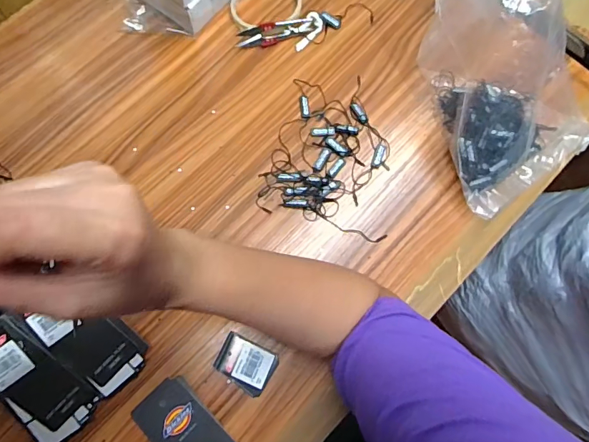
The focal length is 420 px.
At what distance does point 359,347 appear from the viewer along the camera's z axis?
0.321 m

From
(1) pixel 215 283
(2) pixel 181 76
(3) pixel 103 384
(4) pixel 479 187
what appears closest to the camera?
(1) pixel 215 283

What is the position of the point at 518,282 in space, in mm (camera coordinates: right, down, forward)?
(462, 126, 888)

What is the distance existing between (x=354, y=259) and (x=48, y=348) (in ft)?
1.022

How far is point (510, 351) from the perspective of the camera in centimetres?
102.6

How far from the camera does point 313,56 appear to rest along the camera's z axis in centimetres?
52.4

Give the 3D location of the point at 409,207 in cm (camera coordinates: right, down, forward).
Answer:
(12.9, -1.5, 47.9)

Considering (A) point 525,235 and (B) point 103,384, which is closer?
(B) point 103,384

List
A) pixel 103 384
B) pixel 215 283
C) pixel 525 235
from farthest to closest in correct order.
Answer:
pixel 525 235 → pixel 103 384 → pixel 215 283

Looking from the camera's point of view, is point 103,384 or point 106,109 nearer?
point 103,384

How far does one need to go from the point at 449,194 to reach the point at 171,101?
342 mm

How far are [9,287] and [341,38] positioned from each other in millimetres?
479

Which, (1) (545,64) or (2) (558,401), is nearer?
(1) (545,64)

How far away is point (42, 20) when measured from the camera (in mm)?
528

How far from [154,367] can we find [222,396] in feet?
0.245

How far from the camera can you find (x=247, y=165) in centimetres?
48.5

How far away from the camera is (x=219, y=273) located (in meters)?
0.261

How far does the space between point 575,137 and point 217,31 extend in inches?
17.46

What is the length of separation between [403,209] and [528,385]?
2.635 ft

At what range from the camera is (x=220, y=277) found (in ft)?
0.856

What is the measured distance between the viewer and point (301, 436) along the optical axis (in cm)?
41.3

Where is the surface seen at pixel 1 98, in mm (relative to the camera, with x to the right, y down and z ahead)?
(-346, -145, 489)

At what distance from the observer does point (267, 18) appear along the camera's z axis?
53.1cm
